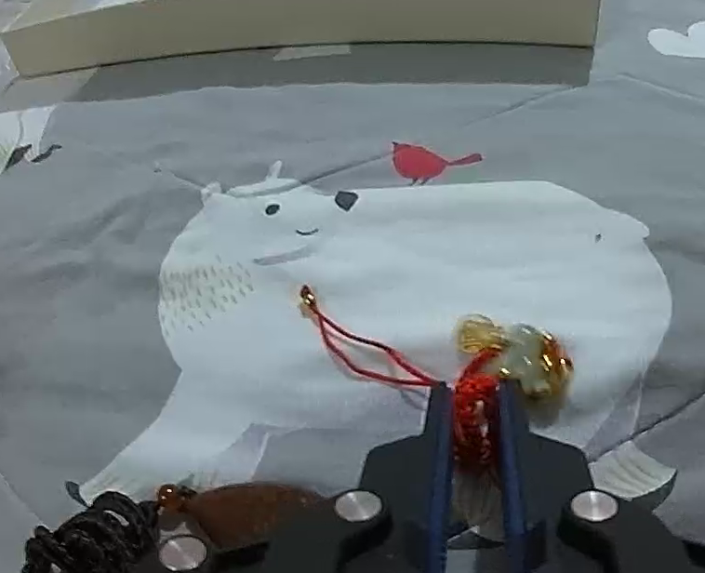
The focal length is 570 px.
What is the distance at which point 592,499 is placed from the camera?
2.92 inches

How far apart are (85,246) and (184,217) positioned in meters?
0.041

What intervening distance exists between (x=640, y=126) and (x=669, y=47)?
6.2 centimetres

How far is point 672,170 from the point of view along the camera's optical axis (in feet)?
0.519

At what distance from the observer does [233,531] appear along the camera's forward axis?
0.116 metres

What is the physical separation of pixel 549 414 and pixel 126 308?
125mm

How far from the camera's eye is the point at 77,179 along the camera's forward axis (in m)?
0.216

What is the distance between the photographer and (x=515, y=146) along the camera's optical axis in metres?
0.177

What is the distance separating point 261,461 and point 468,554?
0.052 metres

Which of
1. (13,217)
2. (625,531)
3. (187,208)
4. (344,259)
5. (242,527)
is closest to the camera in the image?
(625,531)

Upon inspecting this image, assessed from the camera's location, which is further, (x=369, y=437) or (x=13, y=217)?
(x=13, y=217)

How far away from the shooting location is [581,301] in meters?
0.139

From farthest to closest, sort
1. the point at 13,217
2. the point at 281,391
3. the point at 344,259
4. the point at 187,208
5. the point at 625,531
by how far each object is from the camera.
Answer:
the point at 13,217 → the point at 187,208 → the point at 344,259 → the point at 281,391 → the point at 625,531

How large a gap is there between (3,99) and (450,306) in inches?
11.90

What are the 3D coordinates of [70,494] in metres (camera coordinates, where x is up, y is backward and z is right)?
(-0.056, -0.135, -0.079)

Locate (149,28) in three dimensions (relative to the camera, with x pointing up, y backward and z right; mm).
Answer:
(121, -249, -105)

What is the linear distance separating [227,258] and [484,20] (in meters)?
0.138

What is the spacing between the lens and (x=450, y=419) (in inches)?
4.30

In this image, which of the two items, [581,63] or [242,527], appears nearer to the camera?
[242,527]

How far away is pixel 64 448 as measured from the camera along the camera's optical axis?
14.3 centimetres

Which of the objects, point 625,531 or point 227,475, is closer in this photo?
point 625,531

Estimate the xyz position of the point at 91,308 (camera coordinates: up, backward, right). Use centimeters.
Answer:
(-0.8, -17.1, -8.5)

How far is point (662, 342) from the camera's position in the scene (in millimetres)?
126
